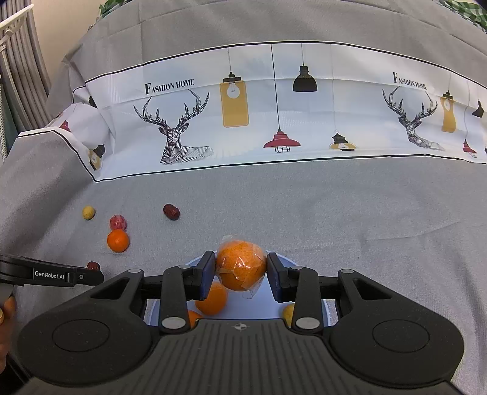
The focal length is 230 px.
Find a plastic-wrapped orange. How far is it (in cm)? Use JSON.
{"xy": [240, 265], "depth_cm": 13.2}
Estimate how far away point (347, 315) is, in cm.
5.6
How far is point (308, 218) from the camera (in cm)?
32.9
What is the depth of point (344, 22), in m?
0.355
